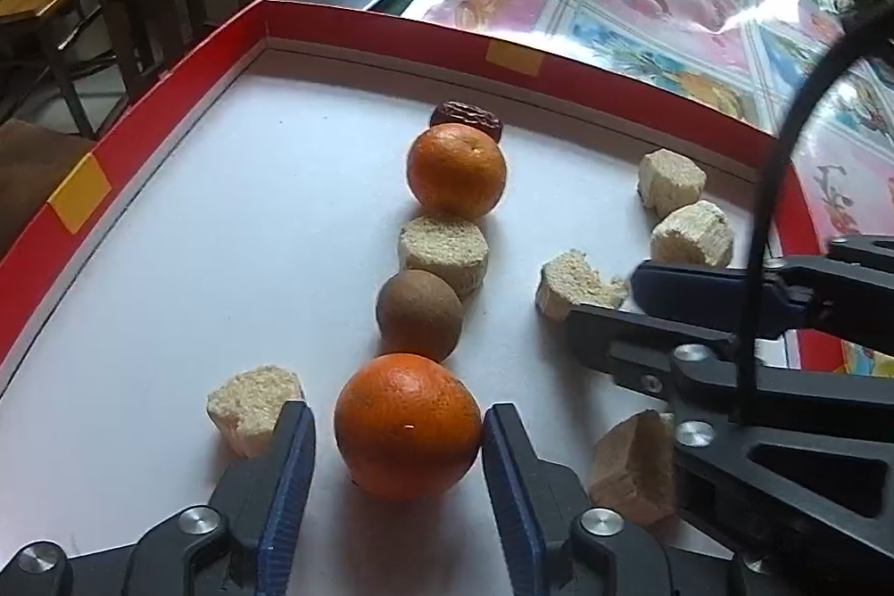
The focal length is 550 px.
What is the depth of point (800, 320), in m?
0.112
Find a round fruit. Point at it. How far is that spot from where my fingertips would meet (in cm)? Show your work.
Where the fingertips would meet: pixel (394, 432), depth ≈ 13.1 cm
Round fruit: pixel (421, 314), depth ≈ 14.2 cm
Forward = object depth − fingertip depth = 14.2 − 13.1 = 1.1 cm
Right of the fingertips ≈ 0.7 cm
Down from the fingertips ≈ -2.8 cm
Total distance = √(forward² + right² + down²) = √(1.1² + 0.7² + (-2.8)²) = 3.1 cm
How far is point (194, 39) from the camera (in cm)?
138.8
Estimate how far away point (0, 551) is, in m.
0.115
